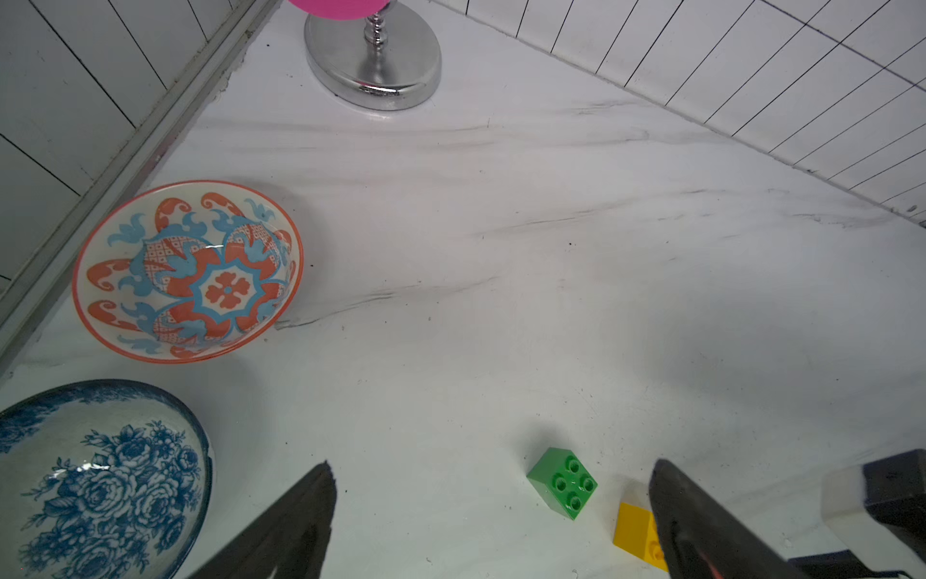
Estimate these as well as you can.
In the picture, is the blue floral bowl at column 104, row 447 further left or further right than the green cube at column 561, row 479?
left

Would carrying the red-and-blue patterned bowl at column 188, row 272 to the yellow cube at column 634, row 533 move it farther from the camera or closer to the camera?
closer

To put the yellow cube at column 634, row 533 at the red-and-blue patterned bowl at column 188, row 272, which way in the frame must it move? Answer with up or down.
up

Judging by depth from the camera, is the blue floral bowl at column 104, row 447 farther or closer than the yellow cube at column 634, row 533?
farther

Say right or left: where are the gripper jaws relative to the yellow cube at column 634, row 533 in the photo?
left

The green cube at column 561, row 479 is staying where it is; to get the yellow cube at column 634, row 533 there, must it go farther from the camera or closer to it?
farther

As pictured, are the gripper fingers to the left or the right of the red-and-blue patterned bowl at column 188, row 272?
right

